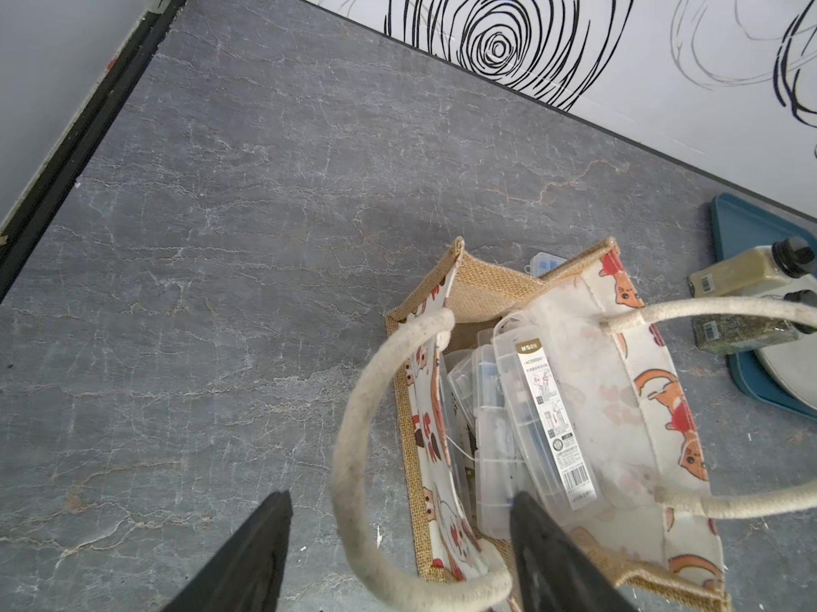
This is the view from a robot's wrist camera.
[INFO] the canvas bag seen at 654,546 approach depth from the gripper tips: 69 mm
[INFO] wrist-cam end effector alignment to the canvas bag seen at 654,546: 162 mm to the right, 138 mm down
